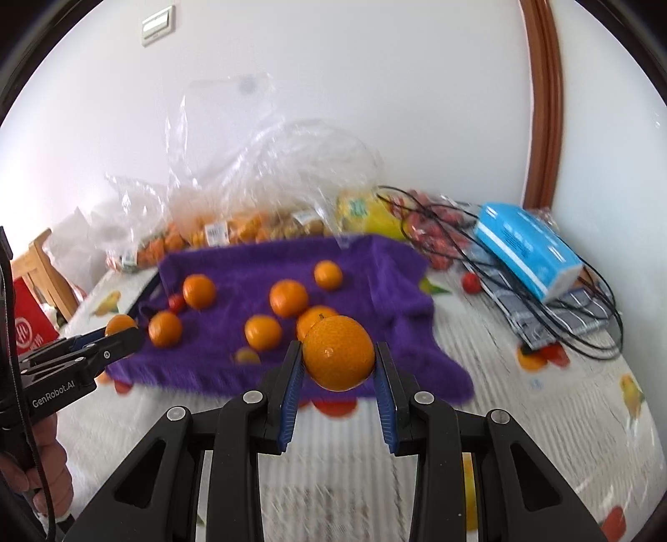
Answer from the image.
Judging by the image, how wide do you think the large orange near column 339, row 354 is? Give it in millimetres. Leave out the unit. 30
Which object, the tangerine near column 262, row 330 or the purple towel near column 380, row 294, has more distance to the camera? purple towel
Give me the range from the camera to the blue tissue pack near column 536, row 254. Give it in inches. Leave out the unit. 9.5
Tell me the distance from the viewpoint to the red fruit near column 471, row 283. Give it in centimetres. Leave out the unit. 28.6
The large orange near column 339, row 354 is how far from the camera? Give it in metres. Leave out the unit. 0.101
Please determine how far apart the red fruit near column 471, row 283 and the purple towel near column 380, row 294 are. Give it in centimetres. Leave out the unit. 11.9
